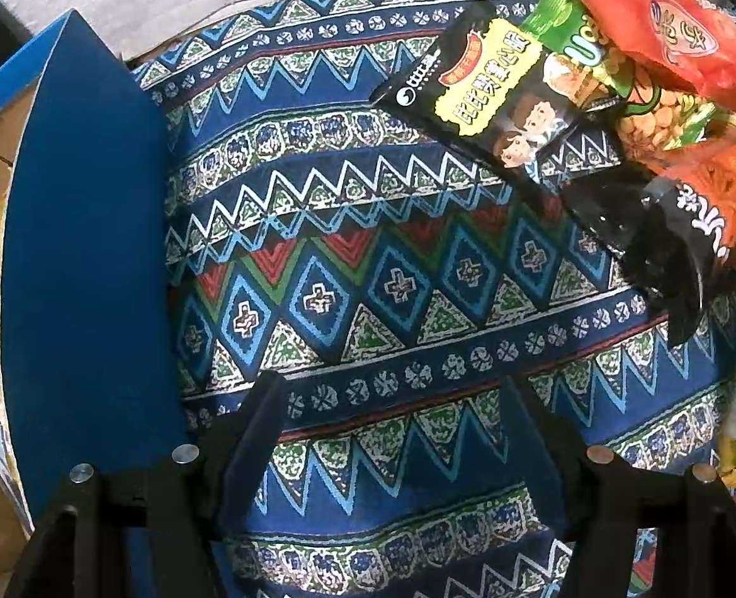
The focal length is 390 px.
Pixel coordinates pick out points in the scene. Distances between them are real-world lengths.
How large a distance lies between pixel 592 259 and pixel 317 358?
148mm

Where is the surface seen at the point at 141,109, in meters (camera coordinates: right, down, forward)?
(-0.129, -0.103, 0.170)

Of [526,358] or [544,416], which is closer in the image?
[544,416]

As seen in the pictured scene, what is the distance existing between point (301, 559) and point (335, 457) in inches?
2.25

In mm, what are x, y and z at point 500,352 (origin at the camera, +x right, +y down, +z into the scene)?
(61, 25, 169)

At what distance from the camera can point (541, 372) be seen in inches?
6.60

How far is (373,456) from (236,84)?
208mm

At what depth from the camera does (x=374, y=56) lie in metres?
0.195

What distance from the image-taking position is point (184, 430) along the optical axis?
17.1cm

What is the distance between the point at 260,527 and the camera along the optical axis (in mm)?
158

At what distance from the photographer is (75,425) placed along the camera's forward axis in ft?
0.318

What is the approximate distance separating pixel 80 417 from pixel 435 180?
18.7 centimetres

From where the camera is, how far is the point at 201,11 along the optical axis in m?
0.601

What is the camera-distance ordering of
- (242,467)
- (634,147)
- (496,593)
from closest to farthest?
(242,467)
(496,593)
(634,147)

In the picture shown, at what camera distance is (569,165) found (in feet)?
0.619

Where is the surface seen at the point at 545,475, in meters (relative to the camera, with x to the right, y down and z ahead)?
(0.039, 0.040, 0.074)

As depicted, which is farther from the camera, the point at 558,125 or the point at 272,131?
the point at 272,131

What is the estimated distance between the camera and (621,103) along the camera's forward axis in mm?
147

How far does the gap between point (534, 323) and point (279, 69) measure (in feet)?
0.640

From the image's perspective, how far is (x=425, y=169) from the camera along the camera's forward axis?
7.31 inches

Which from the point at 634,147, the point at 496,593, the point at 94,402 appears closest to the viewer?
the point at 94,402

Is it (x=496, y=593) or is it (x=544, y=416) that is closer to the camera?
(x=544, y=416)

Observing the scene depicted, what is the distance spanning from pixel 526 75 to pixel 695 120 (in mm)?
120
